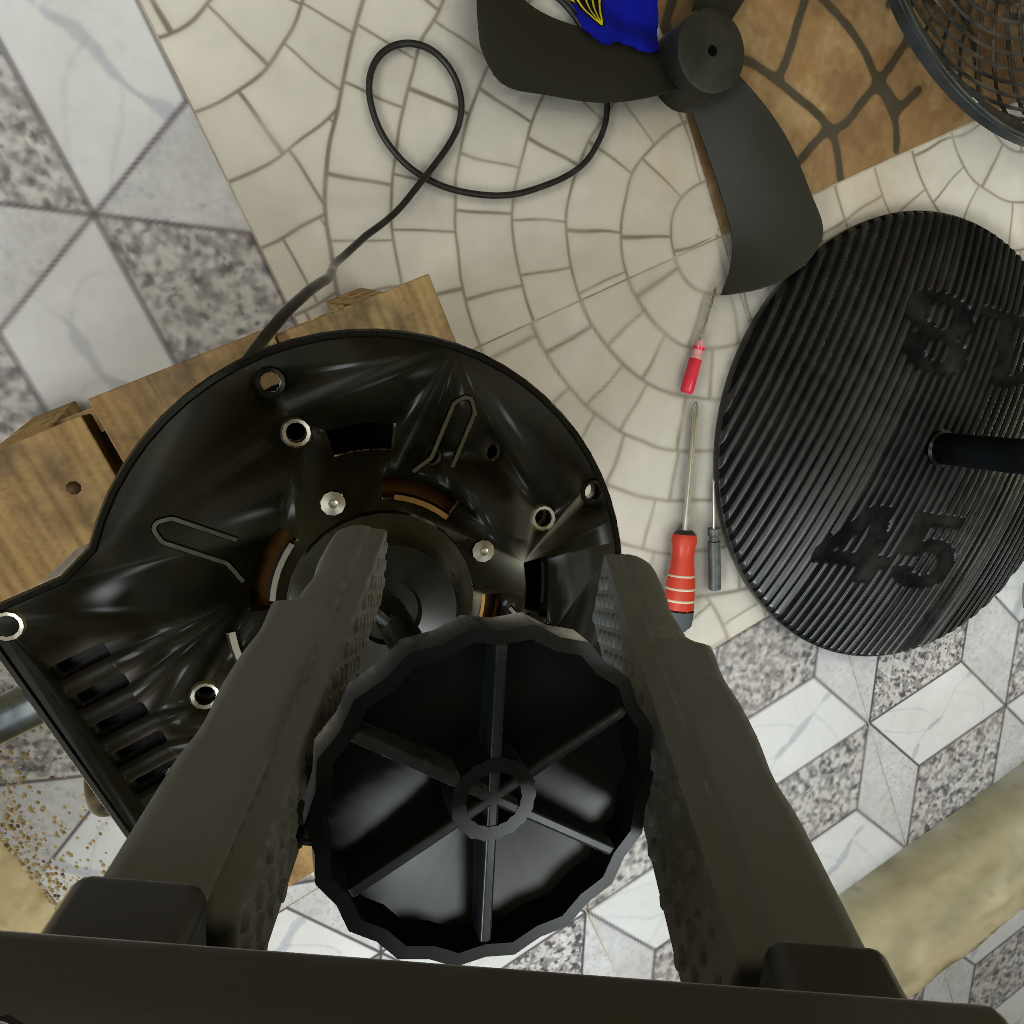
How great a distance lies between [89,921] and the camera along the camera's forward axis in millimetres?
64

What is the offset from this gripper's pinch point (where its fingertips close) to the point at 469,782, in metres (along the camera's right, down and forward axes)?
(-0.001, 0.022, -0.069)

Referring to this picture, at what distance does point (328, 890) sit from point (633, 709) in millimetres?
47

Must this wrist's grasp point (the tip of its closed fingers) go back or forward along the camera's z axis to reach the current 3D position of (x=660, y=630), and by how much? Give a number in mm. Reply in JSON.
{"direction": "back", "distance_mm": 35}

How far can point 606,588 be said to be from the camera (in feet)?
0.52

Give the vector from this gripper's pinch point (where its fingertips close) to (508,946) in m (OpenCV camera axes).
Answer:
(0.004, 0.048, -0.062)

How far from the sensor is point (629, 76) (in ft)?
2.05

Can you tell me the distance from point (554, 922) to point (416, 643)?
1.88 inches

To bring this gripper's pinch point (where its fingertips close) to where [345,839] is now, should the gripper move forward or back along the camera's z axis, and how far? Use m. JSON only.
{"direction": "back", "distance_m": 0.068}

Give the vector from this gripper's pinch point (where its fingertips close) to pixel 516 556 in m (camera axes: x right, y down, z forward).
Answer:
(0.006, -0.002, 0.033)

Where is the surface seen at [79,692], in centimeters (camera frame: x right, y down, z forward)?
(-10.0, 4.2, 17.1)

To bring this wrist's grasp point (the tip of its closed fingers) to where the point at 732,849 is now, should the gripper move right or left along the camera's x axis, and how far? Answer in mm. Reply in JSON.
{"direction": "right", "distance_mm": 30}

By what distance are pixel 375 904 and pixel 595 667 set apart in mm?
45

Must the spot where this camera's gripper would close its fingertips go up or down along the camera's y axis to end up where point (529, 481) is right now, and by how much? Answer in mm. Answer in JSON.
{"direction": "up", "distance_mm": 22}

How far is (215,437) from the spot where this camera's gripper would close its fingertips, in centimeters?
7.2

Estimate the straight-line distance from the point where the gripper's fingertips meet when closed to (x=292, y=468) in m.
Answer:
0.06

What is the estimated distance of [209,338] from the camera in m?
0.58

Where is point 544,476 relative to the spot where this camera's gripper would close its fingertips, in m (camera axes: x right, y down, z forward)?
(0.013, -0.024, 0.031)

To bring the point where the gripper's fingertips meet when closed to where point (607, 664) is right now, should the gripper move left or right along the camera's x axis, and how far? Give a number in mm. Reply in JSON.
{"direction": "right", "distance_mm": 18}

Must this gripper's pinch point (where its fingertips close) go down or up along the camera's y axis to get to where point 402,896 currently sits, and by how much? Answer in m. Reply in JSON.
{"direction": "down", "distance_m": 0.040}
